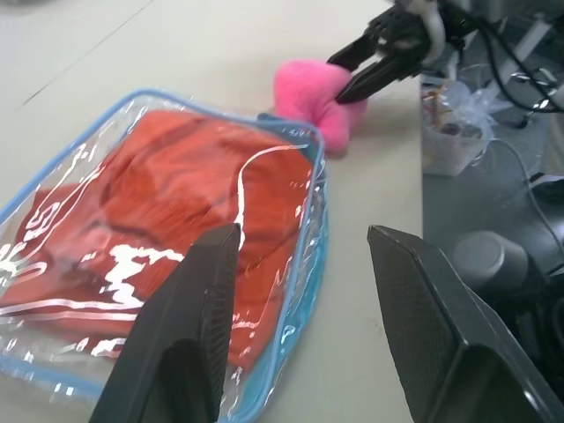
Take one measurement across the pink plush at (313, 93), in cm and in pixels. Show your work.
True size ≈ 8.9 cm
Opposite edges: (279, 68), (355, 124)
Size in the image = sqrt((355 - 279)^2 + (124 - 68)^2) = 94 px
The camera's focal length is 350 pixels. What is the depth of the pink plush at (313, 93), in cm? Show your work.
Distance = focal length * true size / size in the image = 350 * 8.9 / 94 = 33.1 cm
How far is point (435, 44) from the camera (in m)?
0.30
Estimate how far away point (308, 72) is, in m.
0.31
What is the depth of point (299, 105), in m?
0.32
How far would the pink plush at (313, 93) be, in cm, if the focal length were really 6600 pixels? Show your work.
Distance = focal length * true size / size in the image = 6600 * 8.9 / 94 = 624.9 cm
